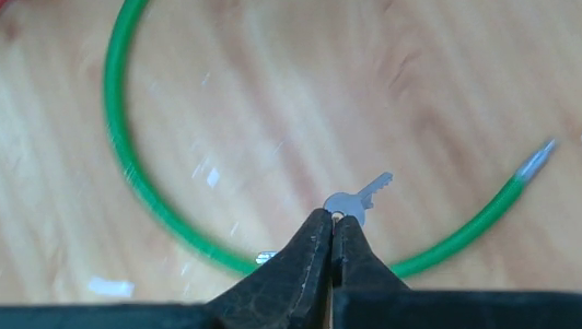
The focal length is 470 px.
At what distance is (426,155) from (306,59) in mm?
105

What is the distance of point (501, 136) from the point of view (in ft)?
0.954

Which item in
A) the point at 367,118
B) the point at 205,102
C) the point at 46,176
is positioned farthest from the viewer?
the point at 46,176

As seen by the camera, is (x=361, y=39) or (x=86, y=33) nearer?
(x=361, y=39)

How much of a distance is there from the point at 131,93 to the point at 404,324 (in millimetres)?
352

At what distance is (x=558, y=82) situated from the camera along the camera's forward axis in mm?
284

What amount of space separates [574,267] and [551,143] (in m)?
0.080

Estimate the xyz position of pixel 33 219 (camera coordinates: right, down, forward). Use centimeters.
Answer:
(-18.6, 4.0, 36.8)

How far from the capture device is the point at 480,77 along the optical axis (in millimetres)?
297

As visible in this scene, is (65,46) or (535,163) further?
(65,46)

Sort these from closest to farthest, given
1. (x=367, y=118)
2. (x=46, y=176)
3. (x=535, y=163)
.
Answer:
(x=535, y=163)
(x=367, y=118)
(x=46, y=176)

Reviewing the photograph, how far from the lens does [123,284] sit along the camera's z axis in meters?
0.347

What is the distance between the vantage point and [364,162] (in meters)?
0.312

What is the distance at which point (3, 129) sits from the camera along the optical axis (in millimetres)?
380

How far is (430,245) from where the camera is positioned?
0.297m

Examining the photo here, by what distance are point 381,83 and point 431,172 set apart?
69mm

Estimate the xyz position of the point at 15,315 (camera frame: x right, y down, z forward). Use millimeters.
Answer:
(-20, 11, 37)

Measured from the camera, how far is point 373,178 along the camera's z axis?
309 mm

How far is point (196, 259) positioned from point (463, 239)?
18.1 centimetres

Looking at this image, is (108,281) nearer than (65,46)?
Yes

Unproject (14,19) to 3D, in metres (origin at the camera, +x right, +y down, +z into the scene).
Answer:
(-0.208, -0.111, 0.386)

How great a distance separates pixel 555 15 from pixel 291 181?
207 mm

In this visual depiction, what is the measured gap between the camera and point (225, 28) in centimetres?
34.3
